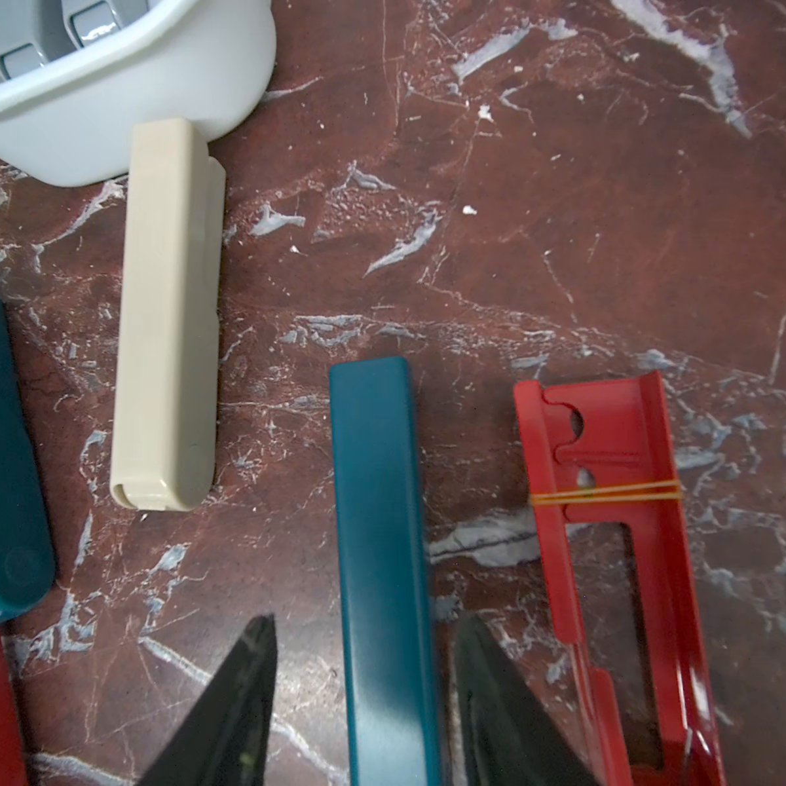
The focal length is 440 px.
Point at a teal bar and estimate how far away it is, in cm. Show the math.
Position in the image: (388, 640)
Edges: (340, 575), (426, 570)
Span in pixels = √((426 − 340)² + (575 − 570)²) = 86 px
True span ≈ 2.6 cm
Distance = focal length × true span / span in pixels = 440 × 2.6 / 86 = 13.3 cm
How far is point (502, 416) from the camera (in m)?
0.16
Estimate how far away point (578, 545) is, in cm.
15.2
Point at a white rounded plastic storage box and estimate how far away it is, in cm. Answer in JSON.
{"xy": [187, 63], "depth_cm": 16.2}
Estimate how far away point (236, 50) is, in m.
0.17
